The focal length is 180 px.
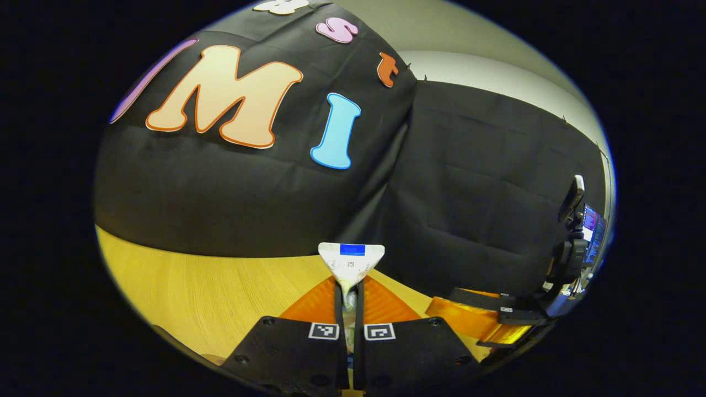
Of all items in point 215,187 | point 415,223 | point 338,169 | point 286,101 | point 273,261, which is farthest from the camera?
point 415,223

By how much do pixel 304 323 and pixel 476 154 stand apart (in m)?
0.885

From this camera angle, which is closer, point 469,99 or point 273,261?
point 273,261

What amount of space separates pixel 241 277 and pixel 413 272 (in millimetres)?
691

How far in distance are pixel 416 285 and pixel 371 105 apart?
0.942 m

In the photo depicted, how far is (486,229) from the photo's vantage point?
0.618 metres

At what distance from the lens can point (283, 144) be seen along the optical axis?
0.439 m

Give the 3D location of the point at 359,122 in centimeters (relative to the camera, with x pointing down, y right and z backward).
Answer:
(-36.1, 2.7, -62.8)

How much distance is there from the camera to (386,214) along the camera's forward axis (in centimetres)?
81.7

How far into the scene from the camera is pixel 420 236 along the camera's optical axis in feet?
2.348

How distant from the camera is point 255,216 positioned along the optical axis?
43.3cm

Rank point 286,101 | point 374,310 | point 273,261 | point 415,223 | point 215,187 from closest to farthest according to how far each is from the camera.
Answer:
point 374,310, point 215,187, point 286,101, point 273,261, point 415,223

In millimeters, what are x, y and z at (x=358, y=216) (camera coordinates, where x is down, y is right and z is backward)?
(62, 23, -758)

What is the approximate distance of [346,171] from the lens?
0.636 meters

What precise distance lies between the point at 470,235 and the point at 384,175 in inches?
19.81

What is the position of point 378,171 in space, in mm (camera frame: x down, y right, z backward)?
(-164, 113, -780)

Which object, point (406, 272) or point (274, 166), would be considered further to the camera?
point (406, 272)

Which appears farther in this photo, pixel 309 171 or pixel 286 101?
pixel 309 171

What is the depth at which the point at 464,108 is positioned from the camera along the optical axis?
2.186 ft

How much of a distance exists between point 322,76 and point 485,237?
972mm

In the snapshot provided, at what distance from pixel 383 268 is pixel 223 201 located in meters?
0.737

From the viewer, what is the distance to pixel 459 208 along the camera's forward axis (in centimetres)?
66.0

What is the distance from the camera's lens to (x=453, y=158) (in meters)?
0.696
